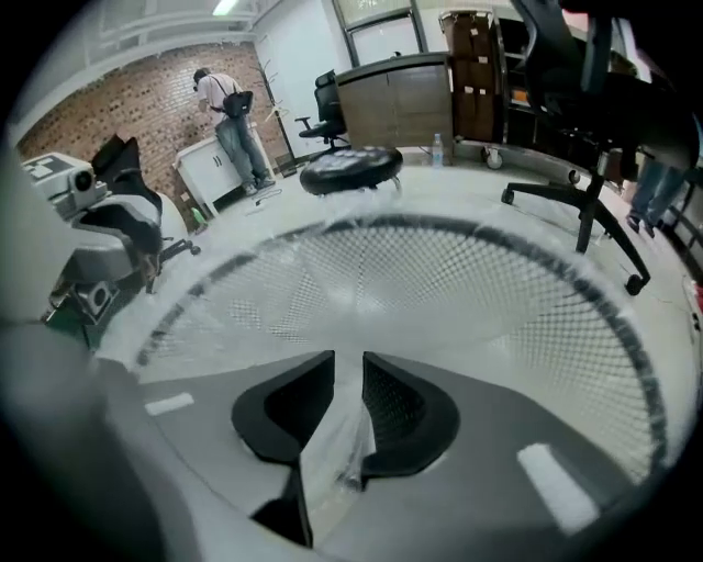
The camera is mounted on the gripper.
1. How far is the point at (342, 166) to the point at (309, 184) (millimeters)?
about 114 mm
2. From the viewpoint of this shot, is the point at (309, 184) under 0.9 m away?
yep
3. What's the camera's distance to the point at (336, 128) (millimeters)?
about 1519 mm
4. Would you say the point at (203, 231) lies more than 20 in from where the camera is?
yep
